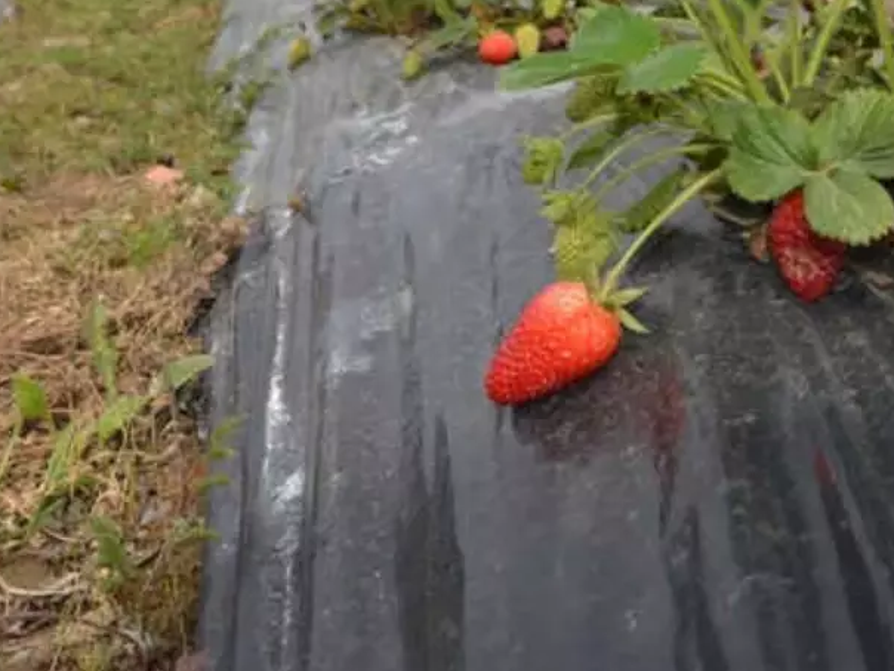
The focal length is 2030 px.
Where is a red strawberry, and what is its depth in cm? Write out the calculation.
Location: (554, 344)
Endpoints: (487, 394), (610, 299)
Apparent span = √((610 - 487)² + (394 - 299)²) = 155 px
Real span ≈ 4.2 cm
Distance = focal length · real span / apparent span = 2030 · 4.2 / 155 = 55.0 cm
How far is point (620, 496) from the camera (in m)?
0.507
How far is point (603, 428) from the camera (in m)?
0.534
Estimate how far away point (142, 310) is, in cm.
73.8
